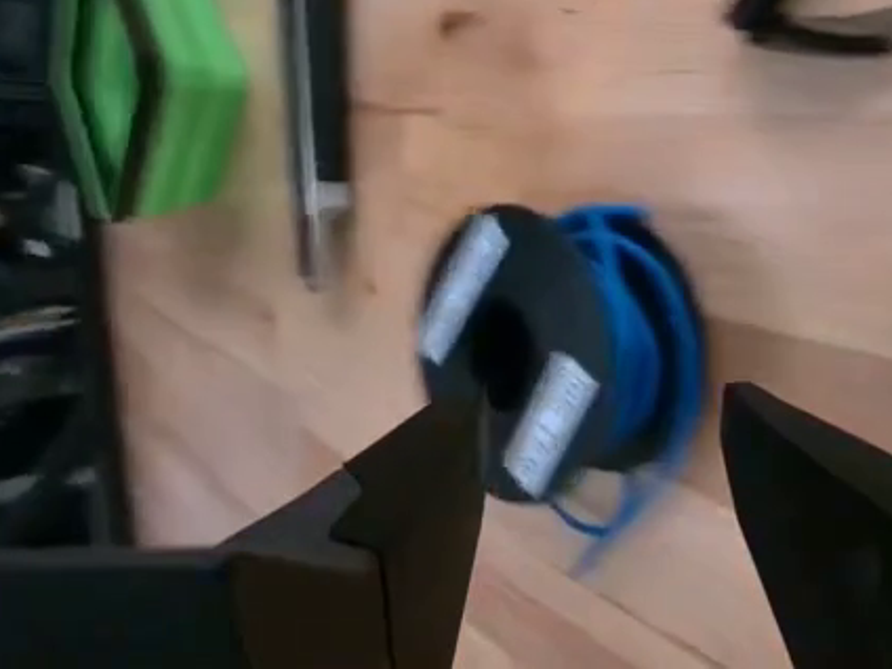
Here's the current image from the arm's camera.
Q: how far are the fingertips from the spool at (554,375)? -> 36 millimetres
